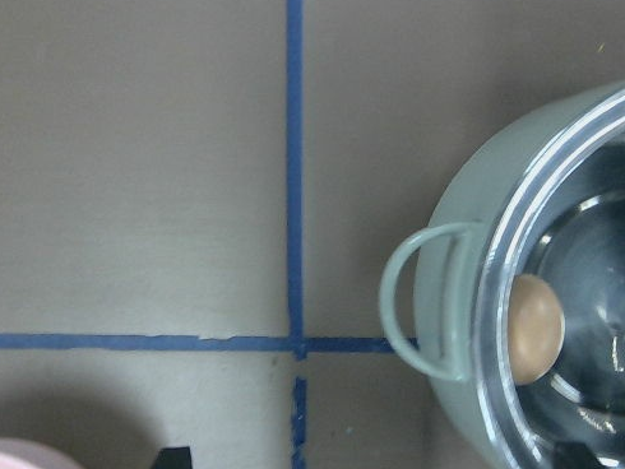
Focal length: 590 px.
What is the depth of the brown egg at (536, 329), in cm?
31.2
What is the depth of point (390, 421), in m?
0.38
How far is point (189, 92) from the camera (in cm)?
36.9
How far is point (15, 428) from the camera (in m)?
0.38
